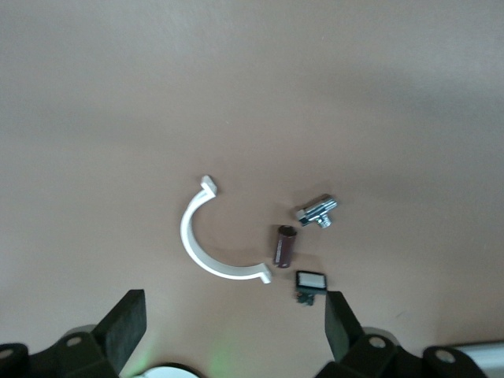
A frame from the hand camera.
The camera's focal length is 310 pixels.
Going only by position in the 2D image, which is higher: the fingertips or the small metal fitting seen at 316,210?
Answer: the small metal fitting seen at 316,210
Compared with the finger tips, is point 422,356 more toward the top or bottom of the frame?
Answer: bottom
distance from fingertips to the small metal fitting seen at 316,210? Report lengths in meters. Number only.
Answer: 0.292
